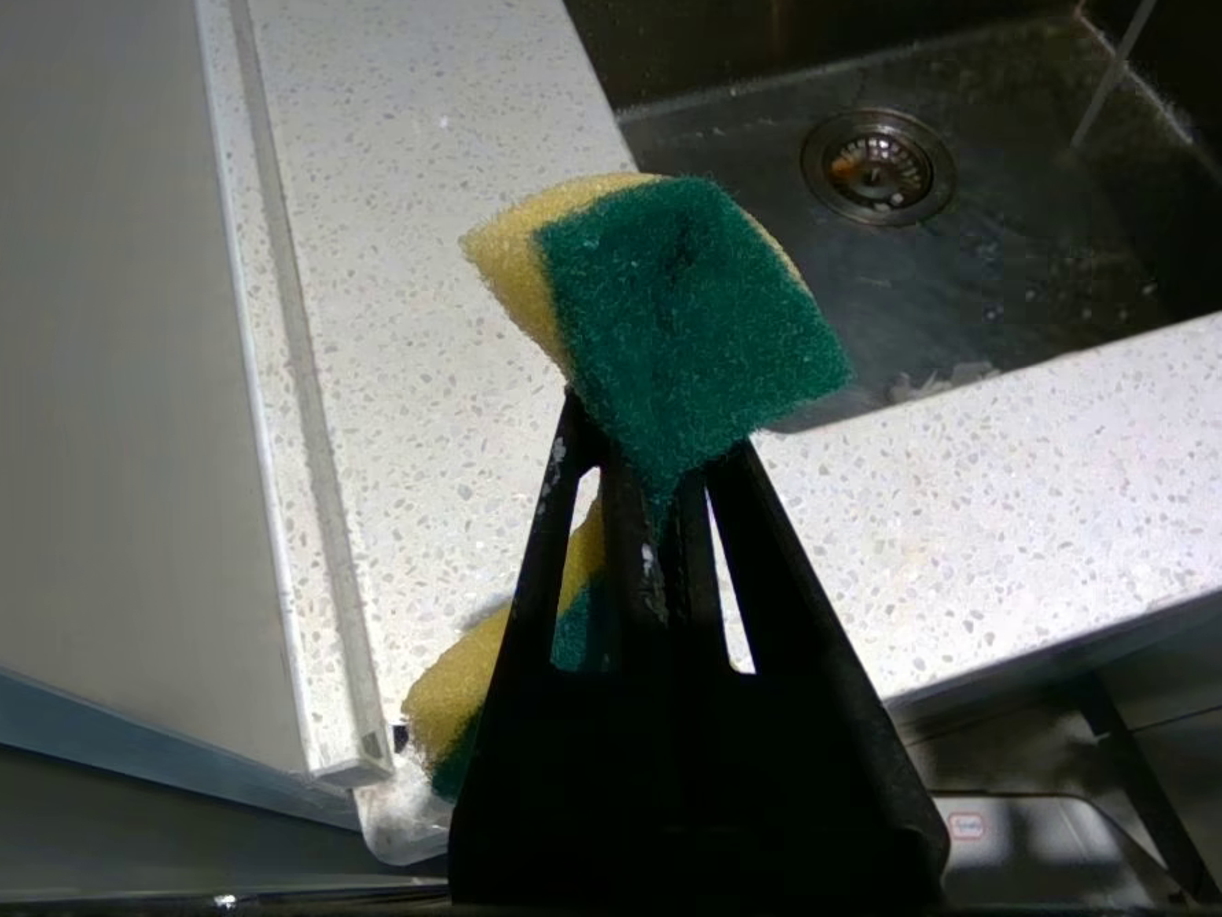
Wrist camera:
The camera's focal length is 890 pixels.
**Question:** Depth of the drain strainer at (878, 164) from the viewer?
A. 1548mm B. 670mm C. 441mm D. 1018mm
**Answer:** B

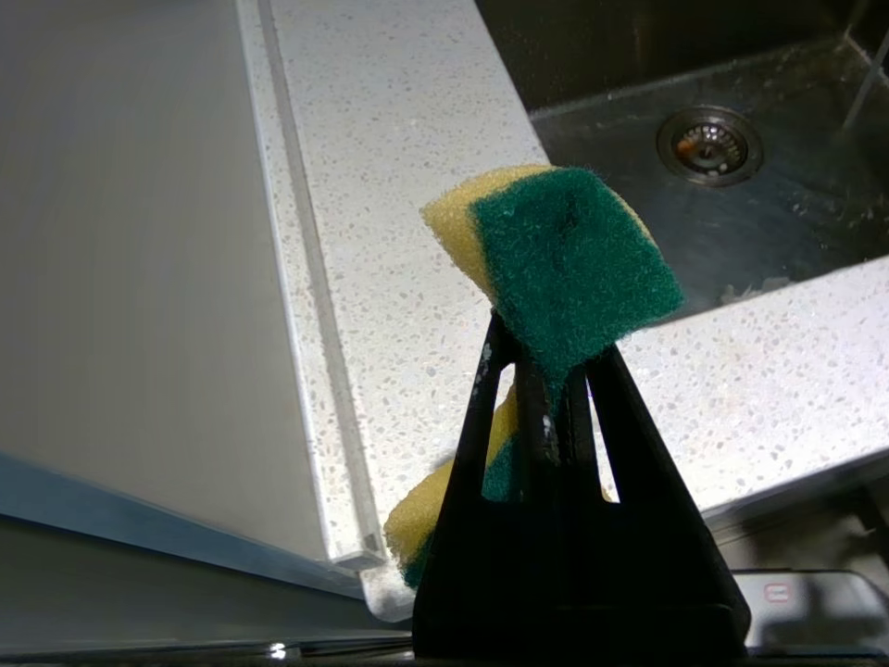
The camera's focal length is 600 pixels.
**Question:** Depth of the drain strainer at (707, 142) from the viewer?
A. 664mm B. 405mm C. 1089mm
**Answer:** A

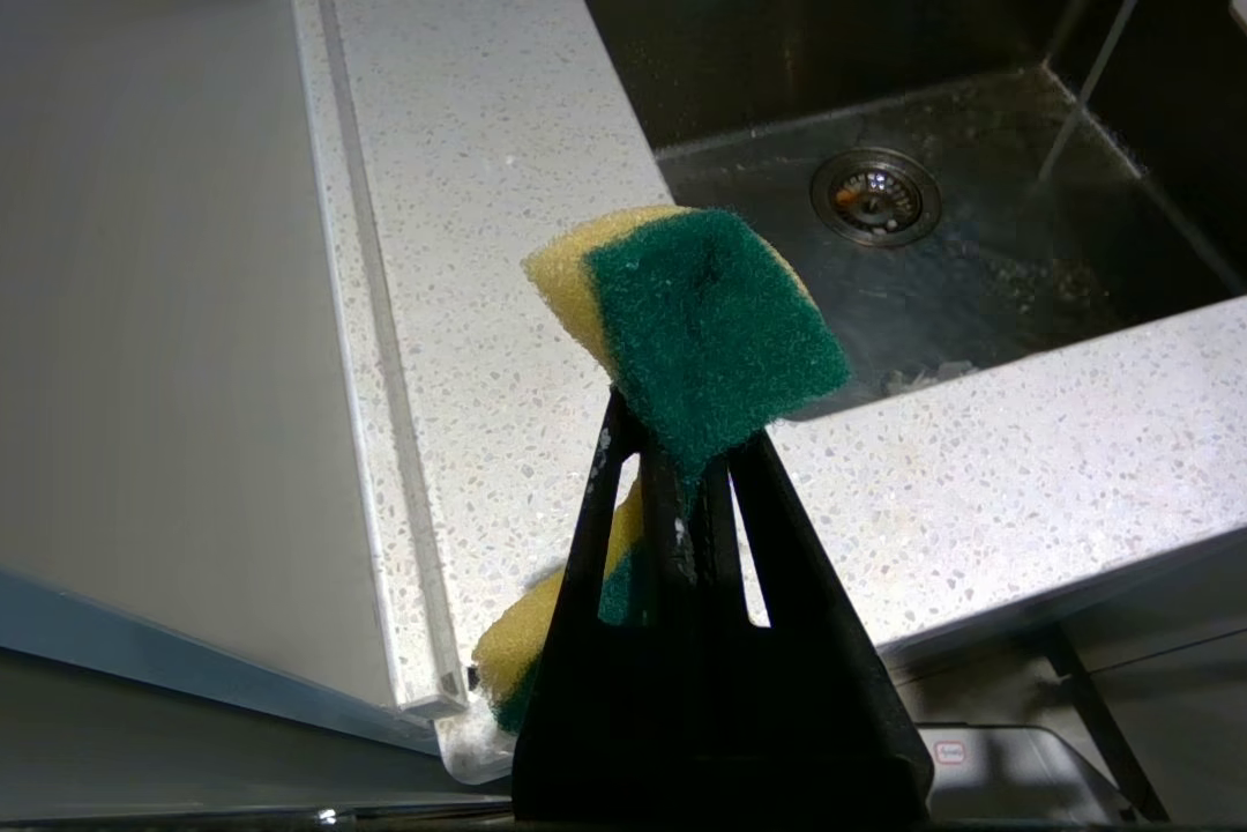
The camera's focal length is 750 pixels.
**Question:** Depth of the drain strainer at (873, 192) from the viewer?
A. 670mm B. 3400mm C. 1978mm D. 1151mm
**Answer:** A

